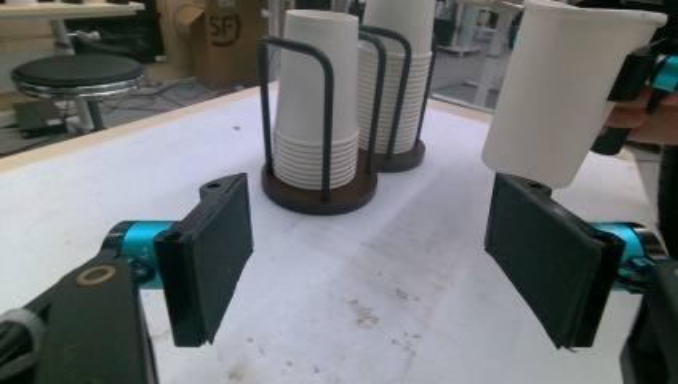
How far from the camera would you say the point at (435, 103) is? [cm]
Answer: Looks like 63.8 centimeters.
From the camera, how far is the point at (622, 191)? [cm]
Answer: Maybe 36.9 centimeters.
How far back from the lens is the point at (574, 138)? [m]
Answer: Close to 0.182 meters.
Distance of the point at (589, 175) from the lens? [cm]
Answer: 39.5 centimeters.
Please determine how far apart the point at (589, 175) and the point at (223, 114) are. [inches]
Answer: Approximately 17.7 inches.
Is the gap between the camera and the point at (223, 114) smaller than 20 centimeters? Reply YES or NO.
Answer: NO
